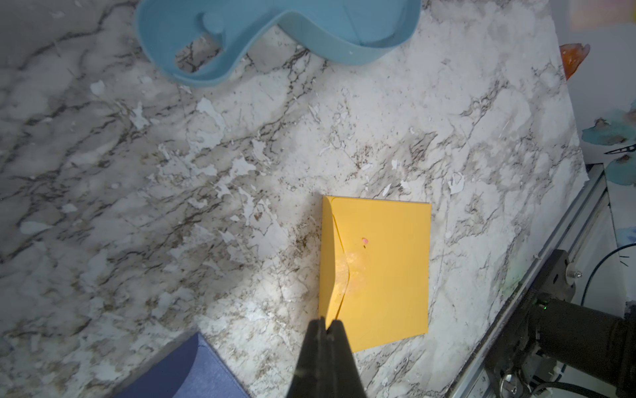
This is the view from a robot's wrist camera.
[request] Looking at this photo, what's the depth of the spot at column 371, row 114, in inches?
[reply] 7.0 inches
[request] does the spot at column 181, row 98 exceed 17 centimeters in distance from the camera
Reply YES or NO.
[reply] NO
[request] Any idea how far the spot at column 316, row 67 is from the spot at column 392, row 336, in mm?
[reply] 197 millimeters
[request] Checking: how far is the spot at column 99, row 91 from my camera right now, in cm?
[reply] 10.9 centimeters
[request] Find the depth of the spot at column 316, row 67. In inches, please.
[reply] 6.2 inches
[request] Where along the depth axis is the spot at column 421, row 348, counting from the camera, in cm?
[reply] 20.0 centimeters
